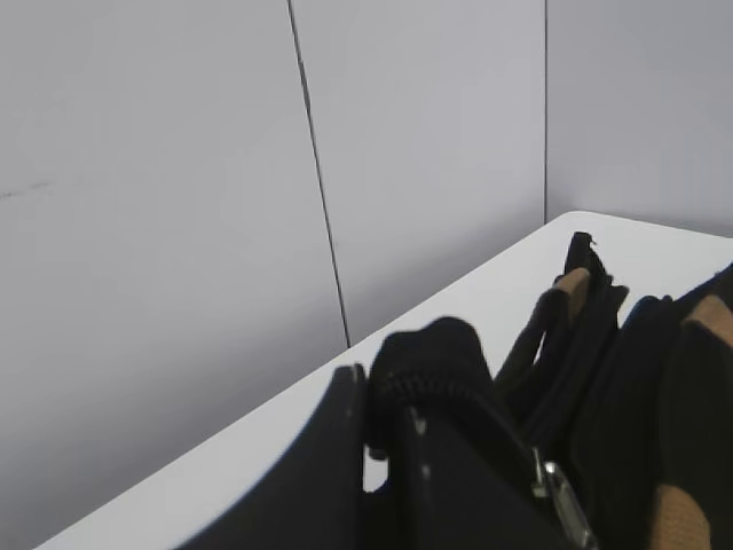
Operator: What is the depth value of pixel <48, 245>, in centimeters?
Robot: 47.1 cm
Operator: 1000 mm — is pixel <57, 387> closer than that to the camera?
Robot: yes
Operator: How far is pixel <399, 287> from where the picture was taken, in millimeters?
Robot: 790 mm
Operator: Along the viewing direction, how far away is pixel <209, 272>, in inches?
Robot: 22.9 in
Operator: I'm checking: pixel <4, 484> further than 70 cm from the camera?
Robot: no
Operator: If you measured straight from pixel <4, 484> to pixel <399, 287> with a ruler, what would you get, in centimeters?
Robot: 49.3 cm
